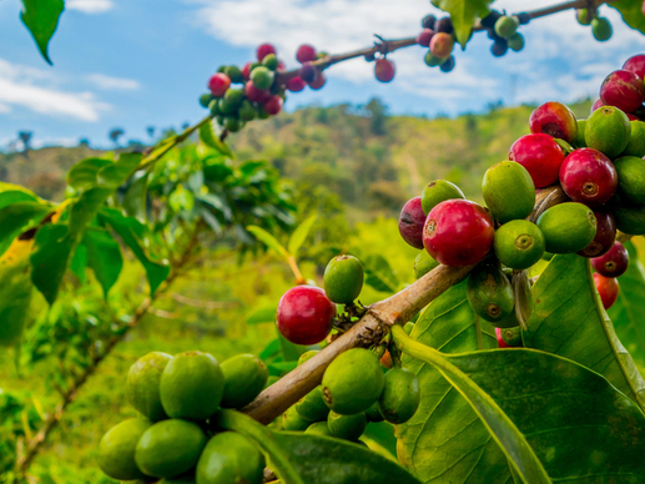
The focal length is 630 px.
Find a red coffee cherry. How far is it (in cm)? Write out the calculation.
Position in the image: (458, 232)
Edges: (424, 241), (493, 225)
Size in pixels = sqrt((493 - 424)^2 + (241 - 225)^2) = 71 px
Physical size ≈ 1.6 cm
Depth = focal length * physical size / size in pixels = 630 * 1.6 / 71 = 14.2 cm
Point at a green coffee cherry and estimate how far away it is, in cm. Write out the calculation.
Position in the image: (170, 448)
Edges: (136, 463), (203, 433)
Size in pixels = sqrt((203 - 136)^2 + (463 - 433)^2) = 73 px
Physical size ≈ 1.4 cm
Depth = focal length * physical size / size in pixels = 630 * 1.4 / 73 = 12.1 cm
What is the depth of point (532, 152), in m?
0.174
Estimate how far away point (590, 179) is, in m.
0.159
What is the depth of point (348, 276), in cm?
15.4
